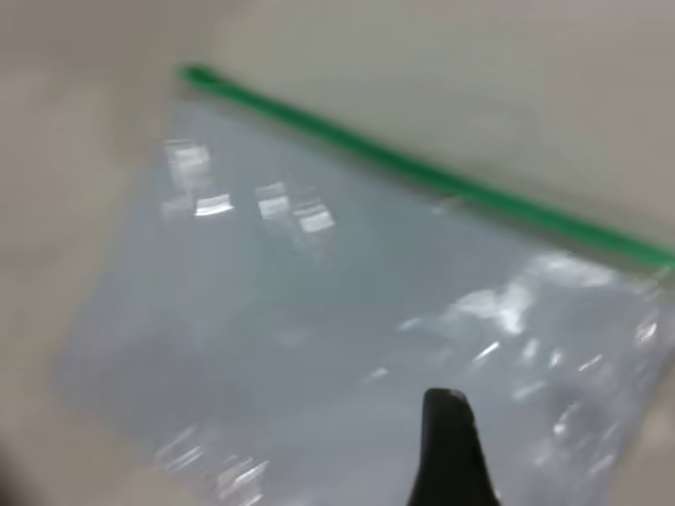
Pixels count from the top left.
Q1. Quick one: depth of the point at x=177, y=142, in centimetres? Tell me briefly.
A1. Somewhere near 41.2 centimetres.

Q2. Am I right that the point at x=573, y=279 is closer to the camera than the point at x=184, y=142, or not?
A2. yes

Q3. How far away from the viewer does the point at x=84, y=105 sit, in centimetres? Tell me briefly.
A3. Around 44.7 centimetres.

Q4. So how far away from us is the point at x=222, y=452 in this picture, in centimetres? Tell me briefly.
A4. 37.4 centimetres from the camera.

